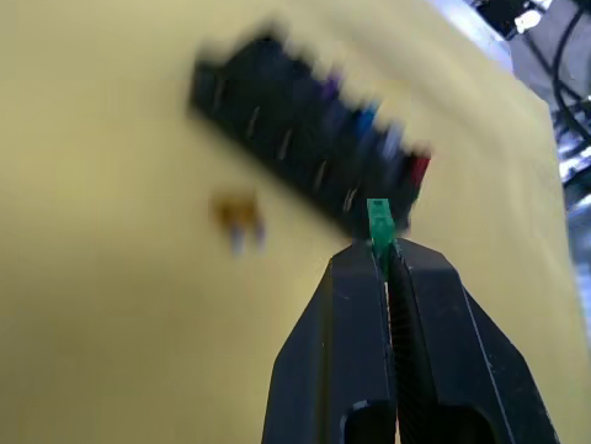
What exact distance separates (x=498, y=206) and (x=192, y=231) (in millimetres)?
218

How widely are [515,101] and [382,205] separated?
446mm

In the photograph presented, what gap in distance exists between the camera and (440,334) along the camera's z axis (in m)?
0.065

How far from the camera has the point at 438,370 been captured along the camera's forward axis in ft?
0.200

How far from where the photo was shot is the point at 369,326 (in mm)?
66

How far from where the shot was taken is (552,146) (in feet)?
1.498

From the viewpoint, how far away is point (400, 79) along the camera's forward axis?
13.34 inches

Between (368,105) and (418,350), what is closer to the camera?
(418,350)

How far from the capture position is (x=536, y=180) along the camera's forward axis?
372 mm

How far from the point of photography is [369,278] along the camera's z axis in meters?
0.074

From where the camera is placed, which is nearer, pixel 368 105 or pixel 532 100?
pixel 368 105

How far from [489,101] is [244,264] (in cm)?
35.3

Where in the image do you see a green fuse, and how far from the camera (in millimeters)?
(381, 220), 99 millimeters

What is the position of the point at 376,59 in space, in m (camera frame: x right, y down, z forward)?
(0.056, -0.113, 0.334)

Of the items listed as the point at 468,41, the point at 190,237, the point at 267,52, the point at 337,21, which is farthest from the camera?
the point at 468,41

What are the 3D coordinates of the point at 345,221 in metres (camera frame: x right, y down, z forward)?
(0.021, 0.000, 0.204)

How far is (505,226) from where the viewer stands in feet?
0.967

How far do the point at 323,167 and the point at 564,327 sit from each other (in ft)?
0.570
